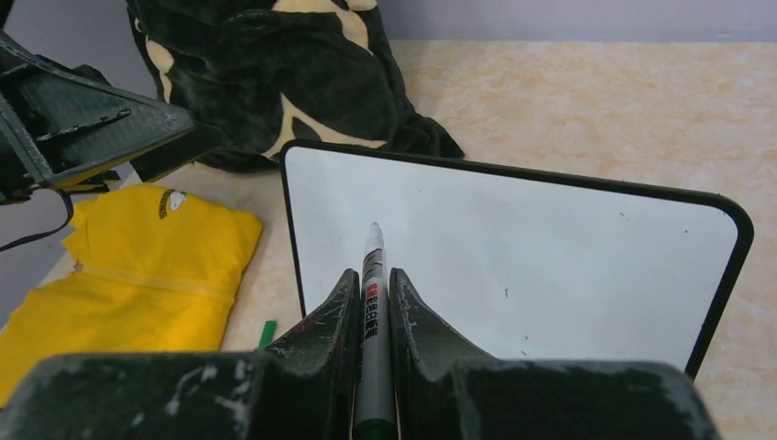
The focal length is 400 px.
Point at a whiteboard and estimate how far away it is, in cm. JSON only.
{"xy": [567, 268], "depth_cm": 23.3}
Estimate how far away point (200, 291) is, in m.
0.455
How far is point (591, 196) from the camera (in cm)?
21.0
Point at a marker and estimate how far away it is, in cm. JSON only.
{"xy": [373, 407], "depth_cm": 7.8}
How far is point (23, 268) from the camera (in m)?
0.607
